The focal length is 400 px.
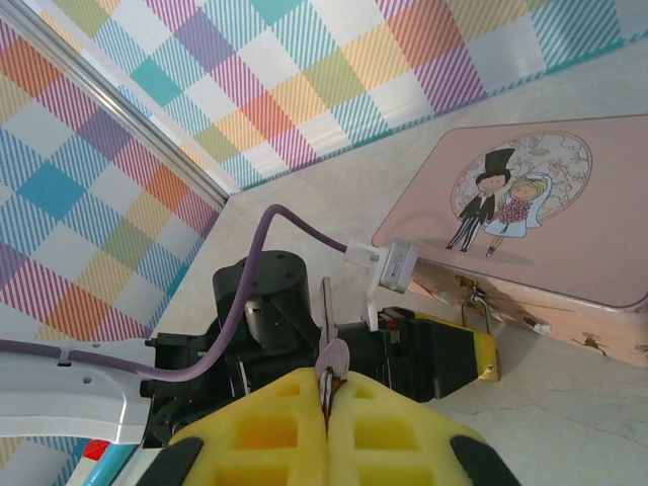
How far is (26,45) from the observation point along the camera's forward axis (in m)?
0.78

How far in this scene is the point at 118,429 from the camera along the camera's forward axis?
27.0 cm

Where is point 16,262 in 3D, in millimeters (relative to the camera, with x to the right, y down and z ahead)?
(-542, 33, 706)

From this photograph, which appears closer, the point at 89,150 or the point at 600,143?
the point at 600,143

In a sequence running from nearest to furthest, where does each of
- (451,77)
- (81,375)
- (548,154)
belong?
(81,375) → (548,154) → (451,77)

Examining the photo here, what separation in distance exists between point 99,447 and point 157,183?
56.8 cm

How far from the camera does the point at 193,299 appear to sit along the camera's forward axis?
779mm

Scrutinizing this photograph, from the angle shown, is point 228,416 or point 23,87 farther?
point 23,87

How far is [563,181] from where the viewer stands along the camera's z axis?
0.32 metres

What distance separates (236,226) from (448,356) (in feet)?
2.12

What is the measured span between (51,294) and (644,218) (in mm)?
870

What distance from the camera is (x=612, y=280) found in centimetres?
25.2

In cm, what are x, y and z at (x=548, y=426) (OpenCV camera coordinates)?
(17.3, 13.8, 29.8)

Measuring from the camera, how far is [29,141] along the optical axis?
754mm

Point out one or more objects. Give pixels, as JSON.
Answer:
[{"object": "thin key", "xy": [326, 319]}]

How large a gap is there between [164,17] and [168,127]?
0.27 metres

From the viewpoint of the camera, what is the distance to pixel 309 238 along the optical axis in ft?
2.18

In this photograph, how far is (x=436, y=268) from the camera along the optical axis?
359 mm
